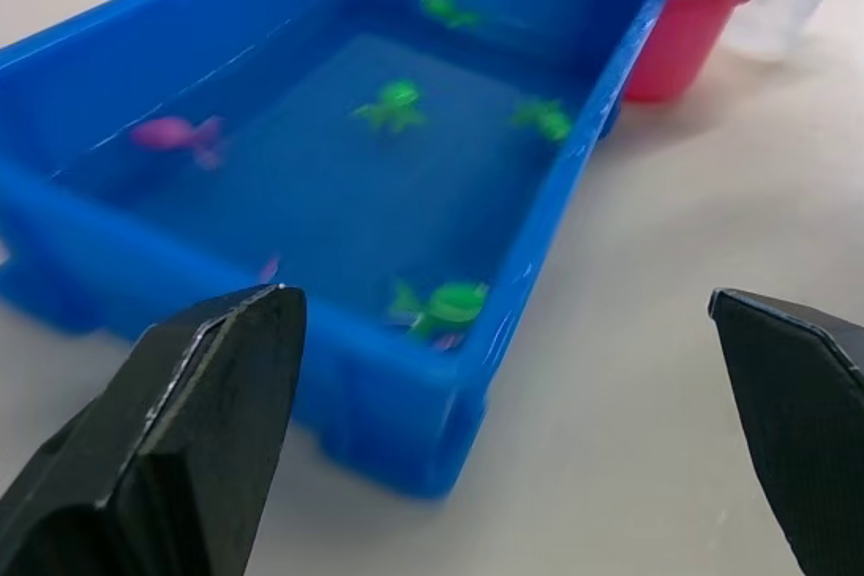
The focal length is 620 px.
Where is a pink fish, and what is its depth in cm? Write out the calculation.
Pixel: (169, 133)
Opposite edges: (135, 143), (220, 143)
Span in the image = 220 − 135 = 85 px
Real span ≈ 3.4 cm
Distance = focal length × real span ÷ span in the image = 620 × 3.4 ÷ 85 = 24.8 cm
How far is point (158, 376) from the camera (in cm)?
6.5
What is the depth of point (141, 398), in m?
0.062
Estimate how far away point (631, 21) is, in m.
0.354
